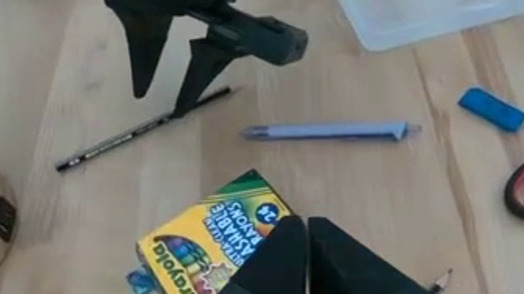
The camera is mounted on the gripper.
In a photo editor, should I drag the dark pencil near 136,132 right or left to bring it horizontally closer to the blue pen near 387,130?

right

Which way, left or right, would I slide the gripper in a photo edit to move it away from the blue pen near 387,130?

left

